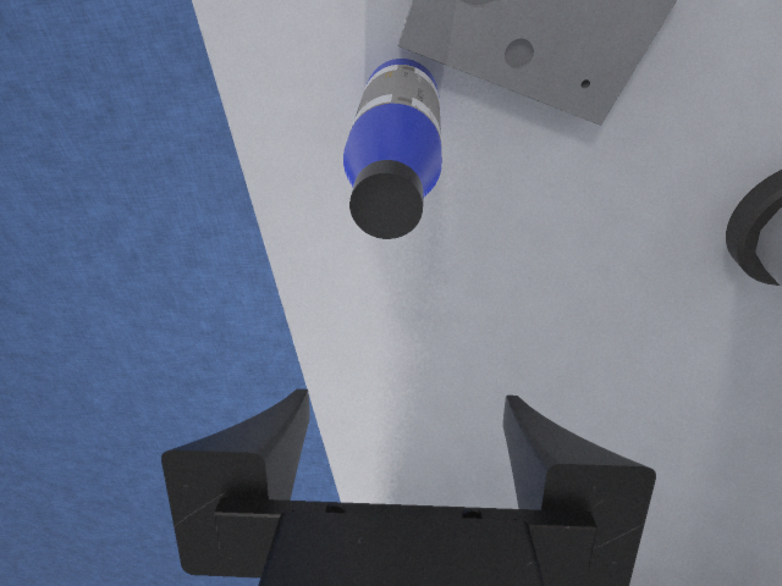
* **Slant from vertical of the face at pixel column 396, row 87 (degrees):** 0
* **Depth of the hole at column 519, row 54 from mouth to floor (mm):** 4
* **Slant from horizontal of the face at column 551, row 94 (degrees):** 0
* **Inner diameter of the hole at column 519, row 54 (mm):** 16
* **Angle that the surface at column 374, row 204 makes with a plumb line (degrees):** 90
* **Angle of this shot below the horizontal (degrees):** 53
